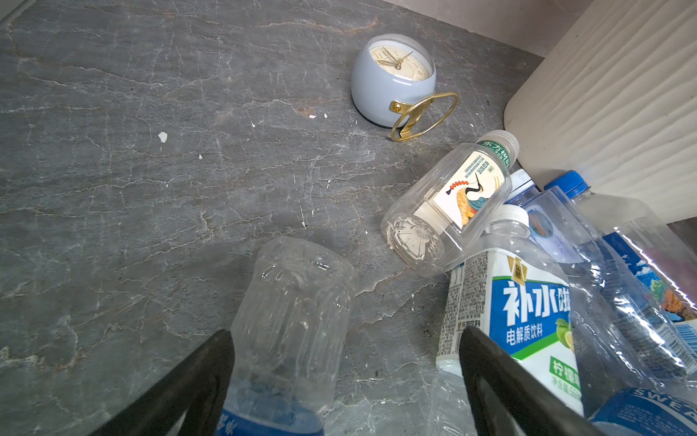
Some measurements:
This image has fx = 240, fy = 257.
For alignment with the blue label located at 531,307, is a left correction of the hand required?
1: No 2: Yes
1: No
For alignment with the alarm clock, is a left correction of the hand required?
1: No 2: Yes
1: No
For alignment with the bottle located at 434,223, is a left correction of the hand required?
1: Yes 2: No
2: No
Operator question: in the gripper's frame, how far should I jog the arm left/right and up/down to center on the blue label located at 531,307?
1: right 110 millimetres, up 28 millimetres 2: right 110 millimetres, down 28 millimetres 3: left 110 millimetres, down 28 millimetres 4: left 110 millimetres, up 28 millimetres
2: right 110 millimetres, down 28 millimetres
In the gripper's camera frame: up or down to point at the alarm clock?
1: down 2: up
2: up
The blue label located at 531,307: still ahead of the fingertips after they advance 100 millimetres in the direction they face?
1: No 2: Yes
1: No
